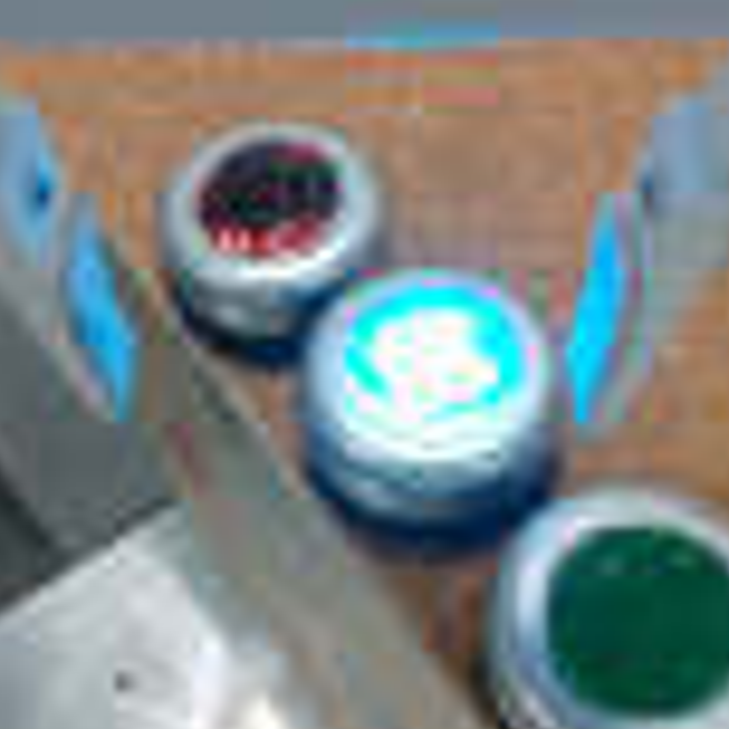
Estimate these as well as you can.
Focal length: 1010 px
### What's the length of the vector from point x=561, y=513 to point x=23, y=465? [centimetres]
Close to 134 centimetres.

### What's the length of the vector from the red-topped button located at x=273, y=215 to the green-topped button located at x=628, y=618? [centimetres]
Close to 14 centimetres.

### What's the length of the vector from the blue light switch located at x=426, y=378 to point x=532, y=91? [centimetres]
Close to 16 centimetres.

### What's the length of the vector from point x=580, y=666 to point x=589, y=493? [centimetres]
Close to 4 centimetres.

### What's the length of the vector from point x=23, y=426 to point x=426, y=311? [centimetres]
Close to 126 centimetres.

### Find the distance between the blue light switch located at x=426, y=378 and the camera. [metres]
That's 0.25 metres.

